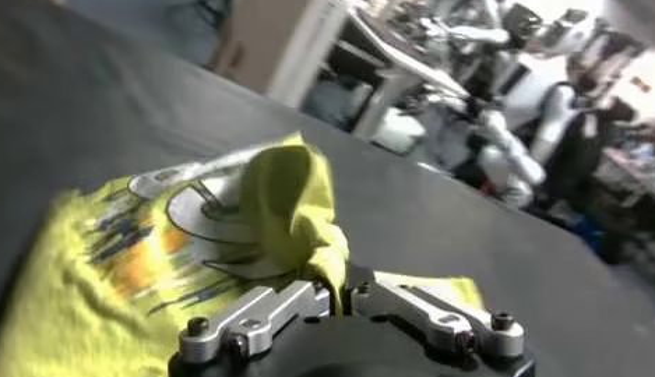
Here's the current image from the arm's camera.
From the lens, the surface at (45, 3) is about 443 millimetres away.
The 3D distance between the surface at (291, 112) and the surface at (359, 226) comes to 205 millimetres.
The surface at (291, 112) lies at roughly 608 millimetres from the camera.
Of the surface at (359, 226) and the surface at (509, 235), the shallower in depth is the surface at (359, 226).
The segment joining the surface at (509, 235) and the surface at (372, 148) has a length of 277 millimetres.
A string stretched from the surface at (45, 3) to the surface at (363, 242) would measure 399 millimetres.
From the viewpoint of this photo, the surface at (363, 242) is 464 millimetres away.
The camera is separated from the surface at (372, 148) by 687 millimetres.
